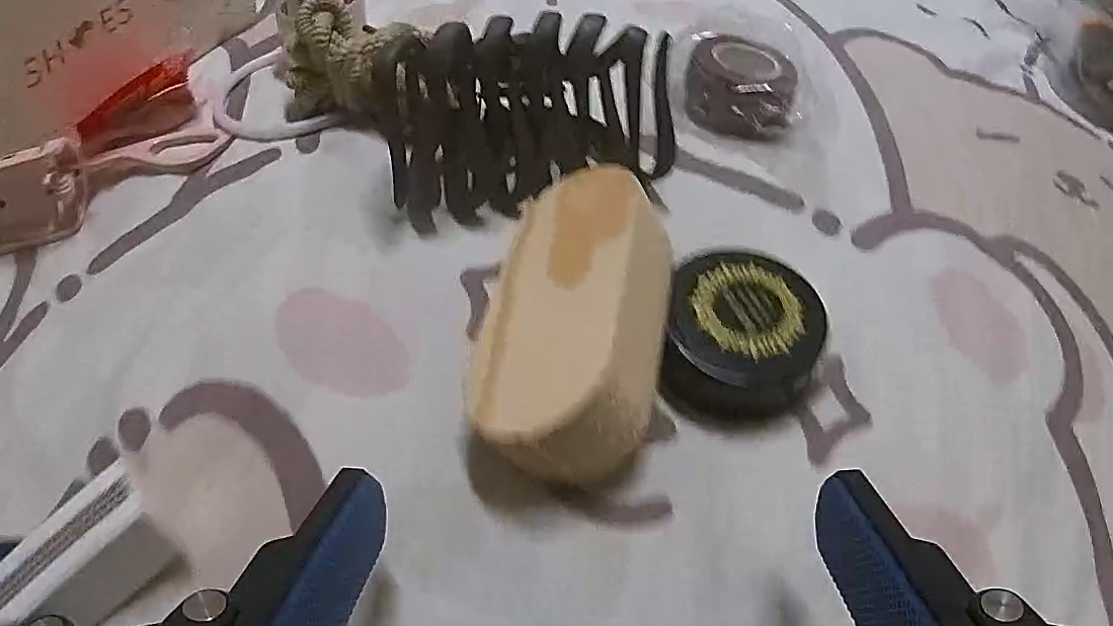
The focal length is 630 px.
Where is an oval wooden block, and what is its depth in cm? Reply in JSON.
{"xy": [566, 355], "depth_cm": 13.8}
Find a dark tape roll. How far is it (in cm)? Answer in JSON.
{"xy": [740, 85], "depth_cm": 23.0}
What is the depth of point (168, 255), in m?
0.18
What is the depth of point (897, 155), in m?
0.26
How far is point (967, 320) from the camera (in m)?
0.20
